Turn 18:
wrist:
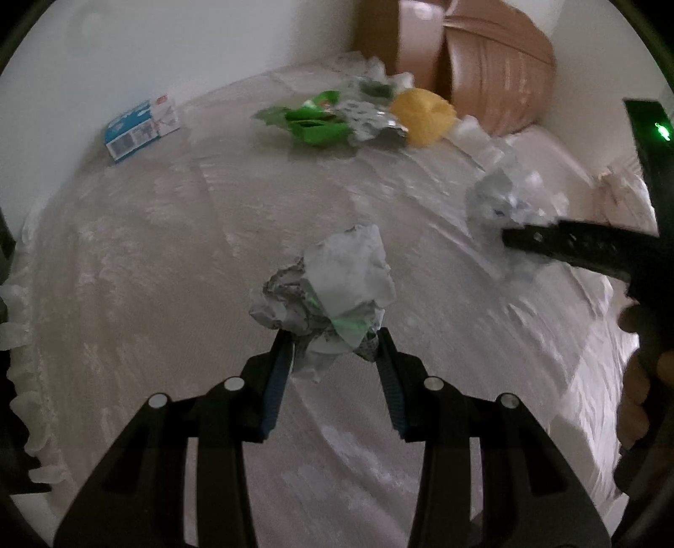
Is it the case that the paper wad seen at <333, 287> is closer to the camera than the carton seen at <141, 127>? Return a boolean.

true

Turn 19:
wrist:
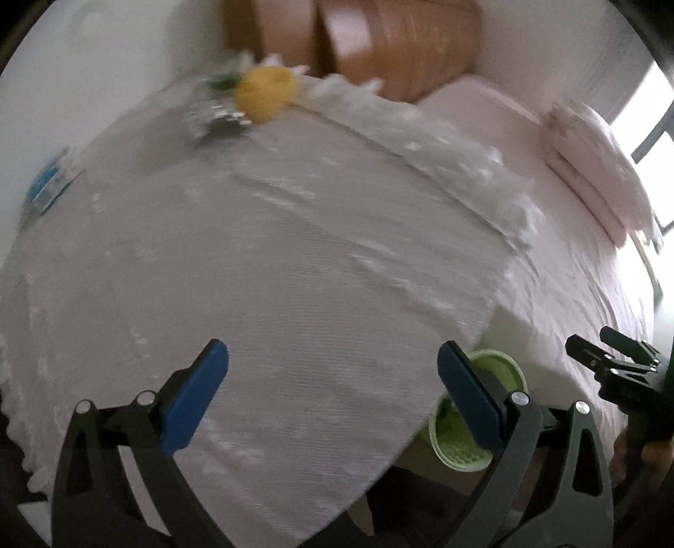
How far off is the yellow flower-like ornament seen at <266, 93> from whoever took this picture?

Looks like 0.232 m.

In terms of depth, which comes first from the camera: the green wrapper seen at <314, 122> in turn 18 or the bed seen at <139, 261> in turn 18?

Pretty sure it's the bed.

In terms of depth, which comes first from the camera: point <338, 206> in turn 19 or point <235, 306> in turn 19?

Should be point <235, 306> in turn 19.

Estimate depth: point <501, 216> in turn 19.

Roughly 0.216 m.

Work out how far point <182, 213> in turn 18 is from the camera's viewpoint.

It's 0.206 m away.

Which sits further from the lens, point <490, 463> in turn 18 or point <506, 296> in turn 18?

I think point <506, 296> in turn 18.

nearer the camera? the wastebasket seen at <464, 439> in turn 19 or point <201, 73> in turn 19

Point <201, 73> in turn 19 sits closer.

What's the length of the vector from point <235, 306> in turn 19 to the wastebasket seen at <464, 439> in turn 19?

Roughly 0.679 m in a straight line.

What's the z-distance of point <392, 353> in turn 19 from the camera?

Close to 0.172 m.

